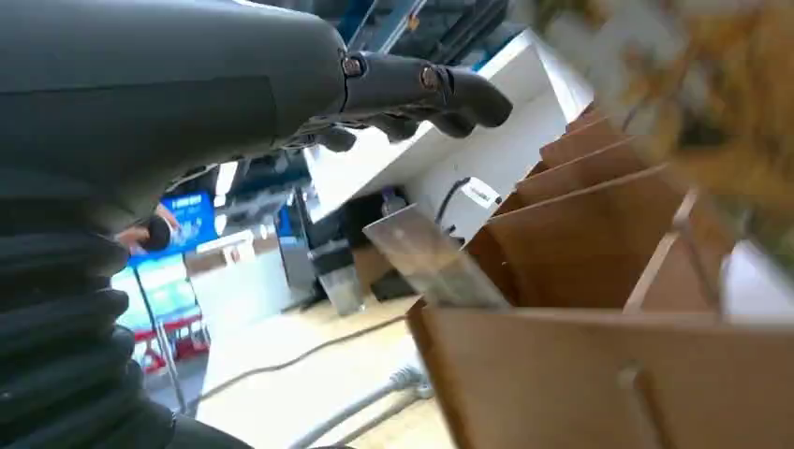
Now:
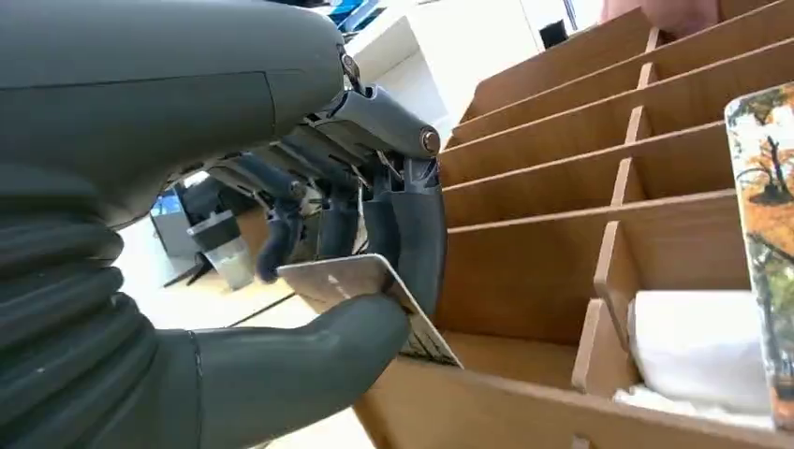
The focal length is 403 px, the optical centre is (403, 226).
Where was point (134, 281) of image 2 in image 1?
[258, 303]
